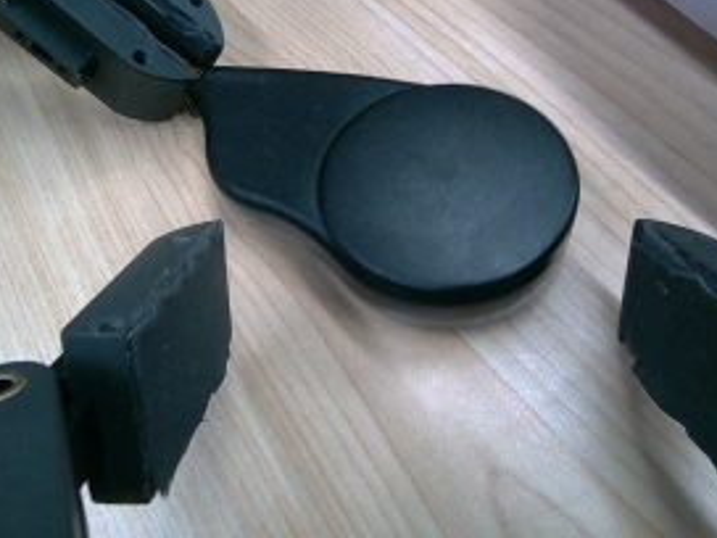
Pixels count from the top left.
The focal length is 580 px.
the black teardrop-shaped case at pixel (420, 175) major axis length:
7 cm
